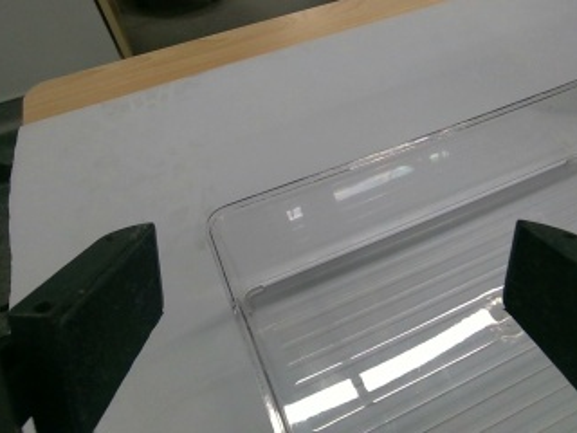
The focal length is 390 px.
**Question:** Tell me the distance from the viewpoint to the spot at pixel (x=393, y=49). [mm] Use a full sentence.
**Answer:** Looking through the camera, the spot at pixel (x=393, y=49) is about 364 millimeters away.

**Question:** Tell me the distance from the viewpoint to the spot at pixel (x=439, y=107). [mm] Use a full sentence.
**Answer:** Looking through the camera, the spot at pixel (x=439, y=107) is about 313 millimeters away.

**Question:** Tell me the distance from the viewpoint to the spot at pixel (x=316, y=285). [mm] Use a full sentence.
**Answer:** Looking through the camera, the spot at pixel (x=316, y=285) is about 229 millimeters away.

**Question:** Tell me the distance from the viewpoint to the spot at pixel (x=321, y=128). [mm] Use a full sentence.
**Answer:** Looking through the camera, the spot at pixel (x=321, y=128) is about 308 millimeters away.

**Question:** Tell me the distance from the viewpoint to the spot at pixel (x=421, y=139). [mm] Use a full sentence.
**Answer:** Looking through the camera, the spot at pixel (x=421, y=139) is about 285 millimeters away.

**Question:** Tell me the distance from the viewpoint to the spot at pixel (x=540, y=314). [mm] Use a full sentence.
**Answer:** Looking through the camera, the spot at pixel (x=540, y=314) is about 86 millimeters away.

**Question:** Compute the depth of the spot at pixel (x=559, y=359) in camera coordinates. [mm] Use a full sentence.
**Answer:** The distance between the lens and the spot at pixel (x=559, y=359) is 81 millimeters.

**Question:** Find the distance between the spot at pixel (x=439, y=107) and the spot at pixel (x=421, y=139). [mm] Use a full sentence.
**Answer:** Measured point to point, the spot at pixel (x=439, y=107) and the spot at pixel (x=421, y=139) are 49 millimeters apart.

